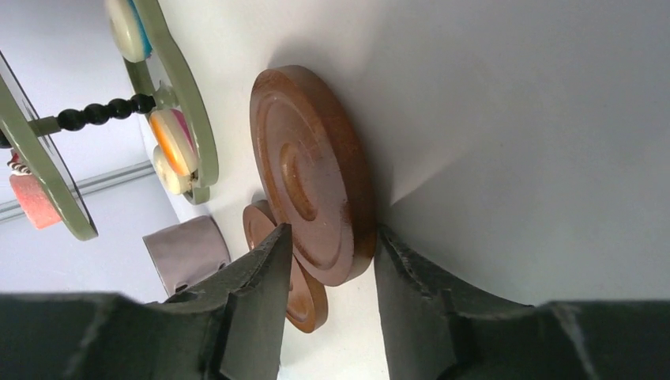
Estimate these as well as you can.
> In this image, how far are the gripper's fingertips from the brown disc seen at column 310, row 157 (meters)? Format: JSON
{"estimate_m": 0.03}
